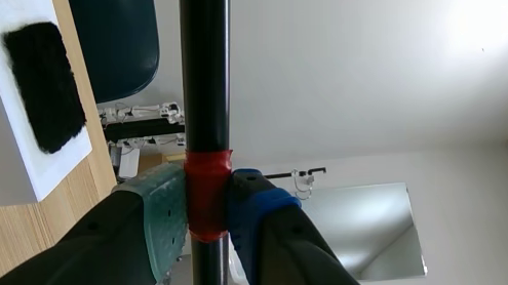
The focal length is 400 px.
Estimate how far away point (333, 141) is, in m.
2.53
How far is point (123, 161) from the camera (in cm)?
223.9
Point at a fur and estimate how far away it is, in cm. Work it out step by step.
Position in the image: (43, 85)
Edge pixels: (26, 24), (66, 143)
Size in pixels = sqrt((66 - 26)^2 + (143 - 24)^2) = 126 px
Physical size ≈ 9.2 cm
Depth = focal length * physical size / size in pixels = 400 * 9.2 / 126 = 29.2 cm
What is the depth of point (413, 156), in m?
2.72
